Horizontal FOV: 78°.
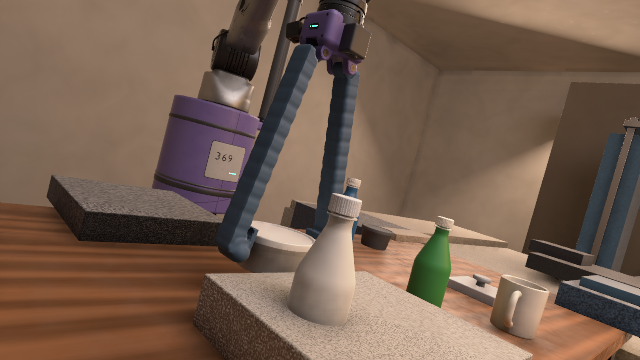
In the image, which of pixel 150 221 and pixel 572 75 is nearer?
pixel 150 221

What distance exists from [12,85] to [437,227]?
2951 millimetres

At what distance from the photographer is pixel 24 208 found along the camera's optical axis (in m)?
0.641

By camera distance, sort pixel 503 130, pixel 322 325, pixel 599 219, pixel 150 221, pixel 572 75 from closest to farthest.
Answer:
1. pixel 322 325
2. pixel 150 221
3. pixel 599 219
4. pixel 572 75
5. pixel 503 130

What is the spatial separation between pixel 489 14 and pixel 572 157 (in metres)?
1.512

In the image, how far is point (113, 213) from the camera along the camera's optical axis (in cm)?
58.2

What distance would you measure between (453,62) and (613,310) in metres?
4.852

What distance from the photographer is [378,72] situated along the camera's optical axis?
15.926ft

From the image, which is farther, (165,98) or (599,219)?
(165,98)

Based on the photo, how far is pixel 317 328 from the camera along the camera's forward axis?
0.343m

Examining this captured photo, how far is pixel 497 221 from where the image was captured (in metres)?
4.833

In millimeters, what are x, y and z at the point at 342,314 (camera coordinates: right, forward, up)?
(21, 362, -124)

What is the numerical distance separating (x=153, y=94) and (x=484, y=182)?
397.6cm

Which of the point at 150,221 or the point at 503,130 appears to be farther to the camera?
the point at 503,130

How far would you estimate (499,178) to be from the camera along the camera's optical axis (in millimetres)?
4895

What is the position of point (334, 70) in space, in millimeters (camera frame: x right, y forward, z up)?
(20, 542, 151)

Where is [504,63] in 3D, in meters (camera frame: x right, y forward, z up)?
(2.257, 4.811, 1.425)

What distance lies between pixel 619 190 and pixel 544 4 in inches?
66.25

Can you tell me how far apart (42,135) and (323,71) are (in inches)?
103.81

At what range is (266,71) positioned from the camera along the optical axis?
12.381ft

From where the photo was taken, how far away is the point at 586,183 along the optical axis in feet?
11.022

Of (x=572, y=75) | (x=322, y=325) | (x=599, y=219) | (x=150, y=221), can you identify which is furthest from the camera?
(x=572, y=75)

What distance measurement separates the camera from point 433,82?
569.8 centimetres
